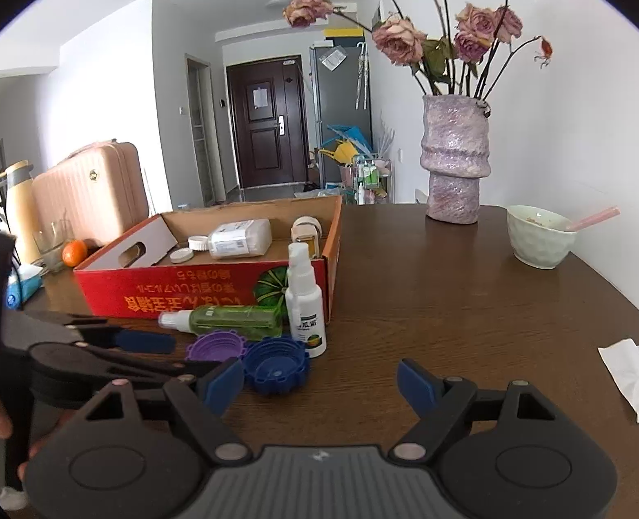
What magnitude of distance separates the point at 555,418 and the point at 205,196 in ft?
13.37

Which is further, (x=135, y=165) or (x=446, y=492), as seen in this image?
(x=135, y=165)

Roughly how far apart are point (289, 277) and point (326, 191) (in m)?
2.72

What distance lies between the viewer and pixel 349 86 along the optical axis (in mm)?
2680

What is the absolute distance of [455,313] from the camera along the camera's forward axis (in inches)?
11.33

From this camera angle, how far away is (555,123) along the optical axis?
408 millimetres

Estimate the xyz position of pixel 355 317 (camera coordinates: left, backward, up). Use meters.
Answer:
(-0.036, -0.296, -0.057)

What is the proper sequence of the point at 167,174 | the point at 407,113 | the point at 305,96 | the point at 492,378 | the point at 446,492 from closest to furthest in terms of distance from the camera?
1. the point at 446,492
2. the point at 492,378
3. the point at 407,113
4. the point at 167,174
5. the point at 305,96

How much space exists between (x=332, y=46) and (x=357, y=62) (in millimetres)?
294

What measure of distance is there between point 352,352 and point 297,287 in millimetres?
78

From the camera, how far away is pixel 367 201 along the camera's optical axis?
83.24 inches

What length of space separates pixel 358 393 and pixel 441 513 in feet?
0.61

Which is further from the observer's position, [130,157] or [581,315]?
[130,157]

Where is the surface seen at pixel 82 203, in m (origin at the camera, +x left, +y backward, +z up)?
(0.537, -0.529, 0.144)

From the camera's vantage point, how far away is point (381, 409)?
19.3cm

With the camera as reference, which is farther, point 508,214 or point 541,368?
point 508,214

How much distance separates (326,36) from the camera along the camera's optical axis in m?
2.58

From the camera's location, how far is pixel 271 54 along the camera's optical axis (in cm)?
390.0

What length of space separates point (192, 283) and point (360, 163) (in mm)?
1989

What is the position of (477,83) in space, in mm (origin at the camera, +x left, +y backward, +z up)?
(-268, -411, 315)

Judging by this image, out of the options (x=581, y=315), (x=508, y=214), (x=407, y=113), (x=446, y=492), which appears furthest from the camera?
(x=407, y=113)

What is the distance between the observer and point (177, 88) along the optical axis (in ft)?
8.77

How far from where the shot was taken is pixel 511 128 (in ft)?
1.90
